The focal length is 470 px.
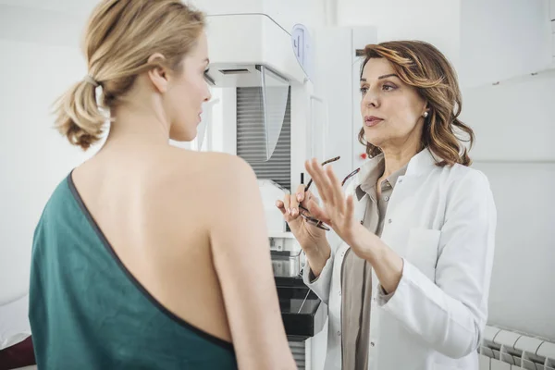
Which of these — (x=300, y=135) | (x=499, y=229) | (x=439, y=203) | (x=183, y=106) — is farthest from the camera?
(x=499, y=229)

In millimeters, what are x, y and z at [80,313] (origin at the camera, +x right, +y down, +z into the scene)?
(-292, 190, 695)

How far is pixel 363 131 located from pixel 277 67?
1.14 ft

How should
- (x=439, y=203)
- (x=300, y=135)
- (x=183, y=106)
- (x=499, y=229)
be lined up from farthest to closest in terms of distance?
(x=499, y=229)
(x=300, y=135)
(x=439, y=203)
(x=183, y=106)

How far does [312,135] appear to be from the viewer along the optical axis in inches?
70.2

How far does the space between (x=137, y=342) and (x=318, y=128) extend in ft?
4.35

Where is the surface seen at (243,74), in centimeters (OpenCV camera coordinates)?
(-11, -36, 153)

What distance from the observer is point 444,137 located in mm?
1302

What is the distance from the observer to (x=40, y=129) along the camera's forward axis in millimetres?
2141

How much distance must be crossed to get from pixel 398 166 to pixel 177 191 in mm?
870

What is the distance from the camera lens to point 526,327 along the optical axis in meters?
1.98

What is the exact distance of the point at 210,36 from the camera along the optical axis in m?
1.44

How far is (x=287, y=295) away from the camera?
1.70 metres

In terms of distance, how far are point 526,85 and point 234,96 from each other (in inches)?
47.5

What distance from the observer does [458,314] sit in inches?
40.3

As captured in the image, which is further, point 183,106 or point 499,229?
point 499,229

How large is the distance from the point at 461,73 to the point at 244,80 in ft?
3.59

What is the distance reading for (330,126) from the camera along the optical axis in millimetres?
1936

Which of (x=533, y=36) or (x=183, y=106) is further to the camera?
(x=533, y=36)

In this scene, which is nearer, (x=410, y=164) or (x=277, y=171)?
(x=410, y=164)

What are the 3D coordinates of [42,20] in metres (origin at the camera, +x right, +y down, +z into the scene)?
(-1.08, -0.75, 2.14)

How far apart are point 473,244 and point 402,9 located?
1.77 metres

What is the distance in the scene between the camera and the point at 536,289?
196 cm
